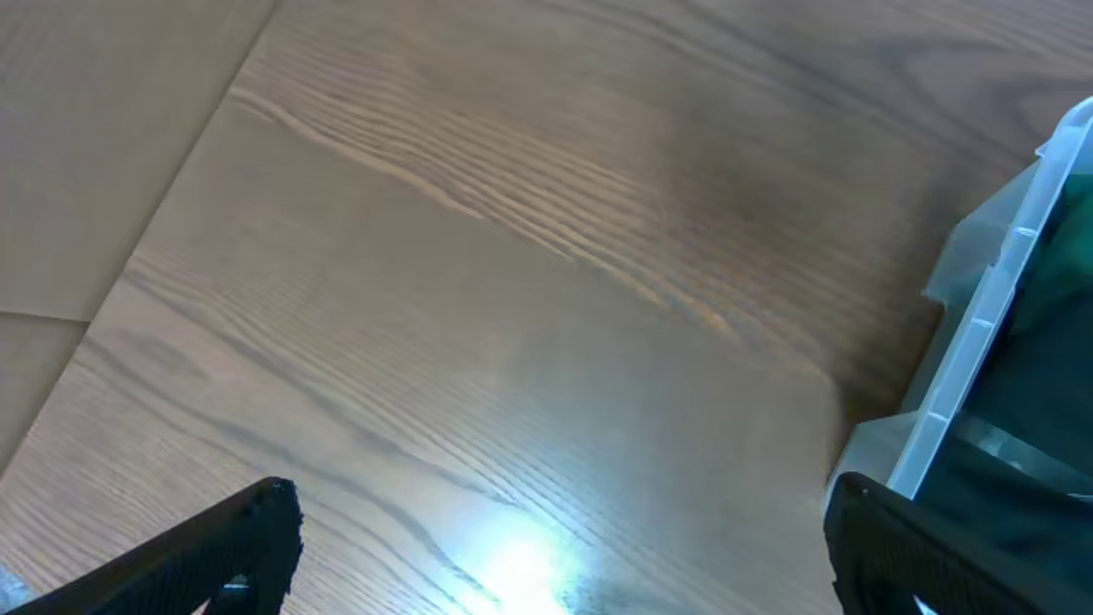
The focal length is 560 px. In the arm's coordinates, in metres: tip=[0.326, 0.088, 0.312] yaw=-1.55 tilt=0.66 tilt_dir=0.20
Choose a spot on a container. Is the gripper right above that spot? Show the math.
Container: at (1010, 272)
Where the gripper would land: (608, 436)
Offset right in the picture ~ 0.199 m
Offset up in the picture ~ 0.084 m
Picture right, in the arm's axes = (cos(yaw), sin(yaw)) = (cos(-1.55), sin(-1.55)) = (0.021, -1.000)
Picture up, in the arm's axes = (-sin(yaw), cos(yaw)) = (1.000, 0.021)
Move = offset right * picture right + offset up * picture up = 0.199 * (0.021, -1.000) + 0.084 * (1.000, 0.021) = (0.088, -0.197) m
Target = tip + move = (0.326, 0.088) + (0.088, -0.197) = (0.414, -0.109) m
Distance to move = sqrt(0.088**2 + (-0.197)**2) = 0.216 m
Lined up (within 0.02 m)? 0.216 >= 0.02, so no
